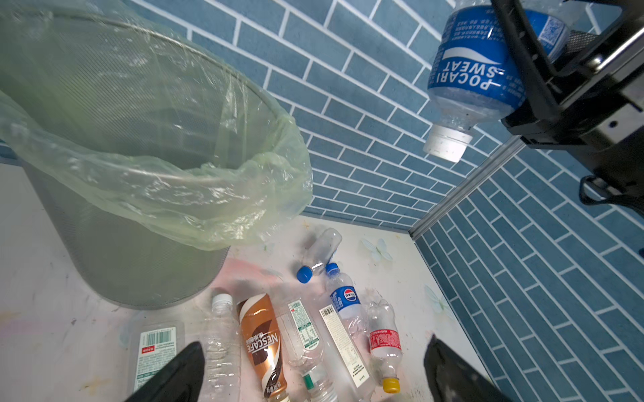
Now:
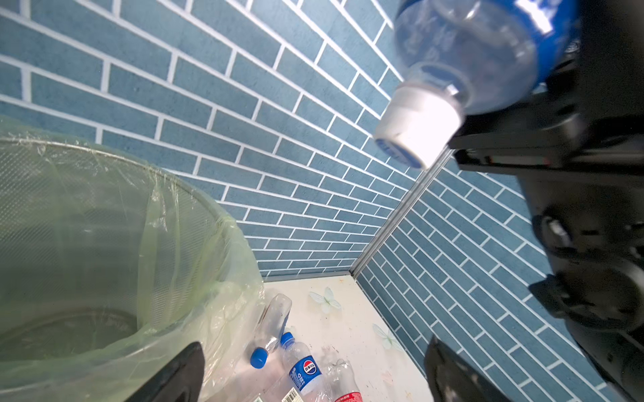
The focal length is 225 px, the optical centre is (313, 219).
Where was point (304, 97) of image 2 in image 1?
[383, 0]
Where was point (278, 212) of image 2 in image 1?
[340, 145]
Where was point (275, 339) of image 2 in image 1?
[321, 264]
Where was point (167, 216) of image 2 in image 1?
[238, 119]
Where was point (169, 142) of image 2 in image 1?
[244, 50]
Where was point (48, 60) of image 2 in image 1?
out of view
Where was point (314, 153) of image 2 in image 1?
[386, 77]
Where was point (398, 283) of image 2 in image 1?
[464, 252]
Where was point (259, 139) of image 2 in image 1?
[328, 53]
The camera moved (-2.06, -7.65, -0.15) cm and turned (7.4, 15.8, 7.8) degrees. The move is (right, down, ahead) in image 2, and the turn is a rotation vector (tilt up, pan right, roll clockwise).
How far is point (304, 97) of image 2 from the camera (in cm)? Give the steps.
In image 1: (383, 0)
Lens distortion: small, but non-square pixels can throw off triangulation
Estimated depth ≈ 41.9 cm
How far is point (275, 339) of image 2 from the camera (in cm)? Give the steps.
In image 1: (321, 264)
Lens distortion: small, but non-square pixels can throw off triangulation
Estimated depth ≈ 47.9 cm
